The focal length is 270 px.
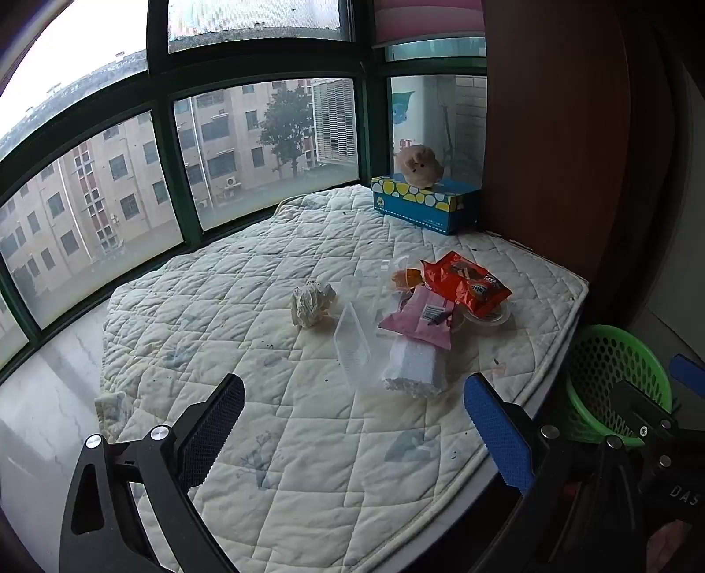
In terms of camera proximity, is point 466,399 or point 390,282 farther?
point 390,282

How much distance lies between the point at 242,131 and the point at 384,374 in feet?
2.300

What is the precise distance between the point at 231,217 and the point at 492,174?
0.674 metres

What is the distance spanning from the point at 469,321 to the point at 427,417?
15.6cm

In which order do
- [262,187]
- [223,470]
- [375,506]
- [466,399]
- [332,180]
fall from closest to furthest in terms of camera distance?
[466,399], [375,506], [223,470], [262,187], [332,180]

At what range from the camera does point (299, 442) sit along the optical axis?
0.237 metres

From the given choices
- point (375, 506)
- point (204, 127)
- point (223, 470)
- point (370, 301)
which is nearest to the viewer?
point (375, 506)

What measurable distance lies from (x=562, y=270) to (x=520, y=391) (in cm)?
32.5

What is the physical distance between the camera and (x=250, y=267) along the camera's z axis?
506mm

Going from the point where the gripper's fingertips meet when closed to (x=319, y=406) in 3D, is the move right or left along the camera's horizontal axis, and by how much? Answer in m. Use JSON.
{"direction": "left", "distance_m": 0.034}

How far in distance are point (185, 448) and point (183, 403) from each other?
0.901ft

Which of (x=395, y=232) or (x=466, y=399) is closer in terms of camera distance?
(x=466, y=399)

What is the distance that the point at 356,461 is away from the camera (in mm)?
219

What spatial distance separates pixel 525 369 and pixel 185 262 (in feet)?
2.267

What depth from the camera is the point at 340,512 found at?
17.9 centimetres

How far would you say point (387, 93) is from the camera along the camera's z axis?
2.336ft

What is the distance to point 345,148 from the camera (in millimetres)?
809

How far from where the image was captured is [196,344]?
1.141 ft

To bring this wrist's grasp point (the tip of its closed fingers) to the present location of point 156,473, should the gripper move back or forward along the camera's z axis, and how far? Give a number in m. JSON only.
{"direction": "back", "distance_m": 0.084}

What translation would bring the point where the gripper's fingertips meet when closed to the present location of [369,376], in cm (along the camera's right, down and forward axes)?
(2.0, 5.1, 16.6)

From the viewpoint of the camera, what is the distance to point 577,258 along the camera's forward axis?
39.6 cm

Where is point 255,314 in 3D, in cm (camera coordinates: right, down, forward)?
(-14.6, 2.2, 39.4)

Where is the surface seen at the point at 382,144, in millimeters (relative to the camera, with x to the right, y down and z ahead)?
(105, -532, 820)

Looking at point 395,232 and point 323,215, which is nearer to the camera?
point 395,232

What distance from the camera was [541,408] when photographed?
24.1 cm

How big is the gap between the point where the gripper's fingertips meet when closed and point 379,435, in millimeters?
147

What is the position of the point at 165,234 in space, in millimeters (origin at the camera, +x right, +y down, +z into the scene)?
(-494, -172, 580)
